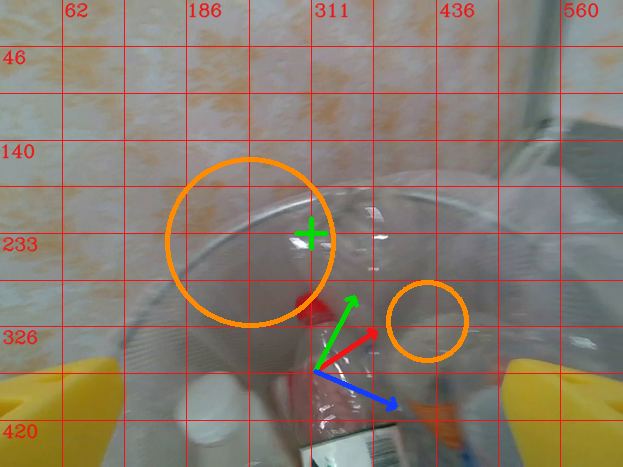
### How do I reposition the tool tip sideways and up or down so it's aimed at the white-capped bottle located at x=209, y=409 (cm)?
Move 6.0 centimetres left and 12.0 centimetres down to align with the white-capped bottle located at x=209, y=409.

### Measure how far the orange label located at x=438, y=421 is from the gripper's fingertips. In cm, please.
17.5 centimetres, roughly.

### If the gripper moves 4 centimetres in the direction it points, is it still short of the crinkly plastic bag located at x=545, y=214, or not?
yep

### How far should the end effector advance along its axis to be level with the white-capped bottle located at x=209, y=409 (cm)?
About 8.8 centimetres.

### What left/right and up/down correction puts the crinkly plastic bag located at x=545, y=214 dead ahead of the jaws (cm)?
Move the gripper 11.0 centimetres right and 0.2 centimetres up.

